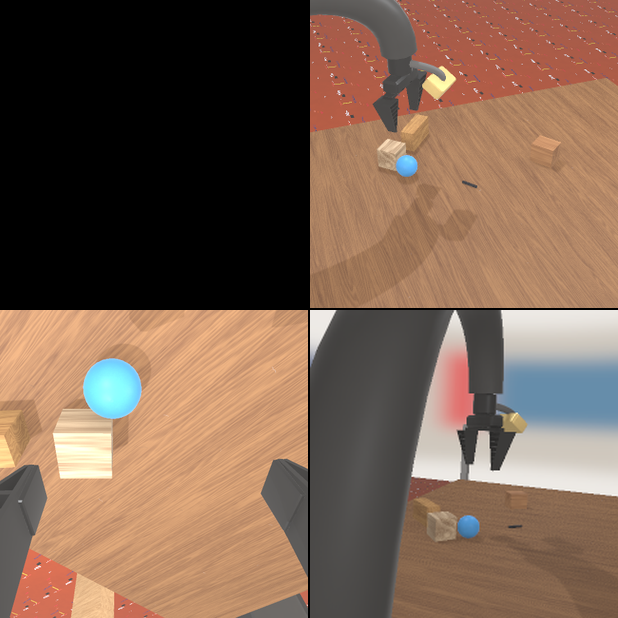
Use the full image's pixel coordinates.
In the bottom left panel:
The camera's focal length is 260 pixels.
How far apart are the spot at (109,617) and the block at pixel (83,444) in real space, point to point? Answer in cm. Reply in plain English.
Looks like 136.7cm.
How far away from the viewer does the block at pixel (83,444) sit? Answer in cm. Reply in plain English.
About 21.0cm from the camera.
i need the depth for the spot at (109,617)
Answer in cm. Reply in plain English.
Looks like 131.6cm.
Is the spot at (200,609) out past 24cm from the camera? Yes or no?
Yes
In terms of depth, which comes first from the camera: the ball at pixel (112,388) or the spot at (244,402)? Reply in plain English.
the ball at pixel (112,388)
depth of the spot at (32,348)
Answer in cm. Reply in plain English.
Somewhere near 20.5cm.
